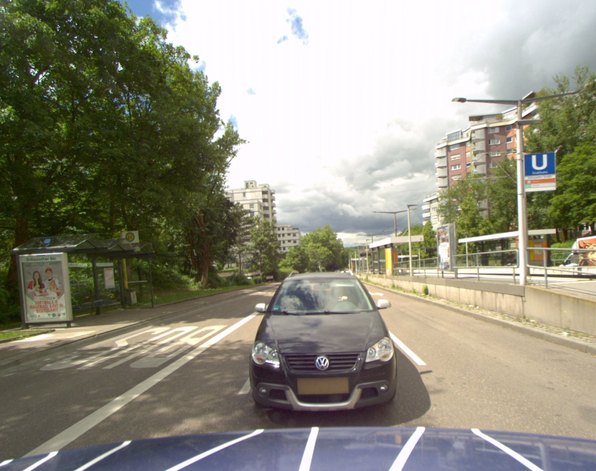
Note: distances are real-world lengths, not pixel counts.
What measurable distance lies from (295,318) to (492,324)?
569cm

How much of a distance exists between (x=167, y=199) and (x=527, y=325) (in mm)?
14255

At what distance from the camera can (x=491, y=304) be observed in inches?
336

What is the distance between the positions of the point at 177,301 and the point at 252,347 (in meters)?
15.1

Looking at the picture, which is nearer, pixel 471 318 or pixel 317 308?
pixel 317 308

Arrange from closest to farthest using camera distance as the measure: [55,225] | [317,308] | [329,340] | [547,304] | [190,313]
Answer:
[329,340]
[317,308]
[547,304]
[190,313]
[55,225]

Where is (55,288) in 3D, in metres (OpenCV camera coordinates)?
(-6.98, 1.59, 9.36)

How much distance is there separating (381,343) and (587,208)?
45271mm

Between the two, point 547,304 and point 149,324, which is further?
point 149,324

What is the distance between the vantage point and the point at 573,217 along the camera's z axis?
43341 millimetres

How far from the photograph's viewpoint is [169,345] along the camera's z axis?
7.41m

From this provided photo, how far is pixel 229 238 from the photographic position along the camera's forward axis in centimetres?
2965

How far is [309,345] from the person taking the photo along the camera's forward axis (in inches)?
127

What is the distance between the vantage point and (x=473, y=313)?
29.7ft

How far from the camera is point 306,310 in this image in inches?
197

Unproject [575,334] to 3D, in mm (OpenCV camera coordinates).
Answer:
(5328, 1892, 5513)

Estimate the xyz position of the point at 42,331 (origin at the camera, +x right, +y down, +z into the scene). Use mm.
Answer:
(-7792, 2984, 9792)

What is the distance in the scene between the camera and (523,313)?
23.2 ft

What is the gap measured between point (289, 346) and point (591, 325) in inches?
226

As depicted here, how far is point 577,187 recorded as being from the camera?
36702mm

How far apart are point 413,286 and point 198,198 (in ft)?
60.3

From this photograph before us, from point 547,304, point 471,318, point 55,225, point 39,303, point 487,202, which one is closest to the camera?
point 547,304

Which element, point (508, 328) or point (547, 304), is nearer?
point (547, 304)
